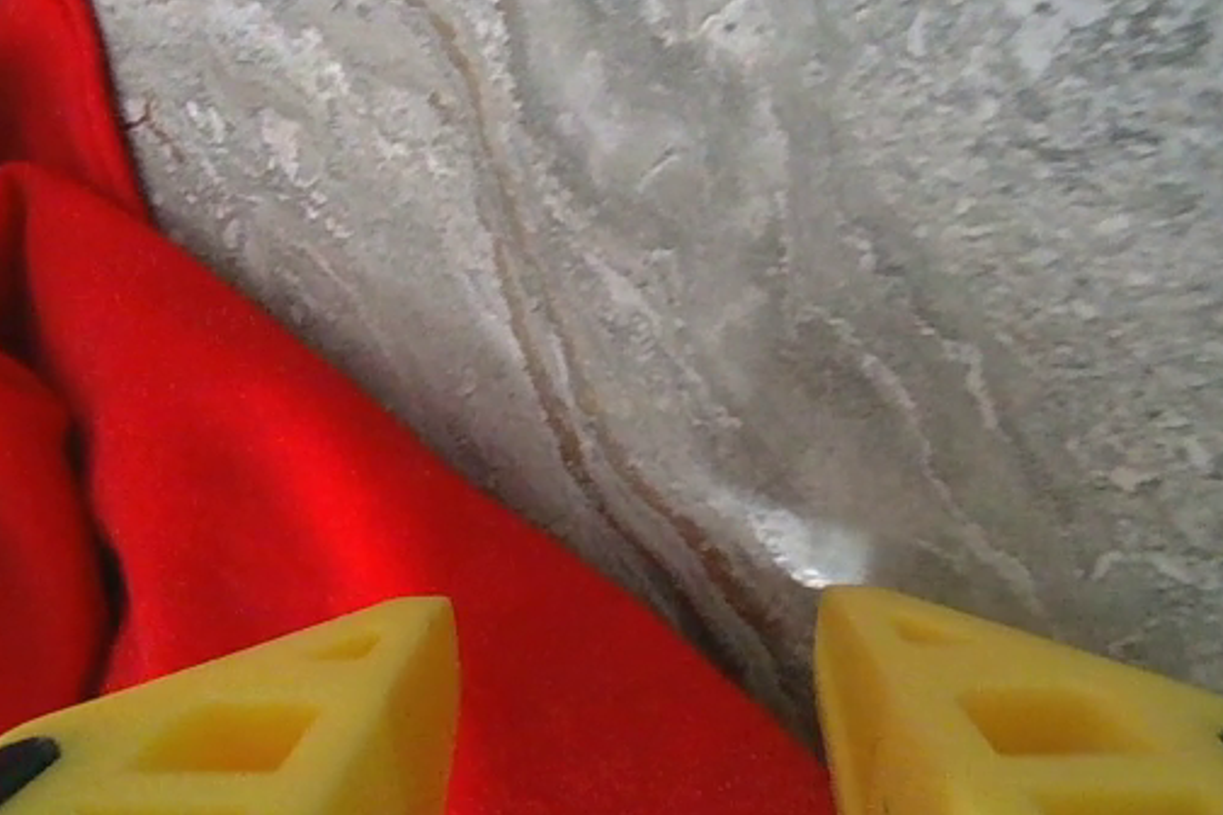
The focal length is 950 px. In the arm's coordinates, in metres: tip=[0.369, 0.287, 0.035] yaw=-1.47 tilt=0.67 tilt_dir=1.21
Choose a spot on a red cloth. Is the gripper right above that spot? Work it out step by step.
Red cloth: at (76, 415)
Spot straight below the gripper: (721, 572)
Offset right in the image ≈ -0.096 m
Offset up in the image ≈ 0.009 m
Image right, in the arm's axes = (cos(yaw), sin(yaw)) = (cos(-1.47), sin(-1.47)) = (0.101, -0.995)
Image up, in the arm's axes = (-sin(yaw), cos(yaw)) = (0.995, 0.101)
Move = offset right · image right + offset up · image up = -0.096 · (0.101, -0.995) + 0.009 · (0.995, 0.101) = (-0.001, 0.096) m
New position = tip + move = (0.369, 0.287) + (-0.001, 0.096) = (0.368, 0.383) m
Length of the move = √((-0.001)² + 0.096²) = 0.096 m
Lined up (within 0.02 m)? 0.096 ≥ 0.02, so no
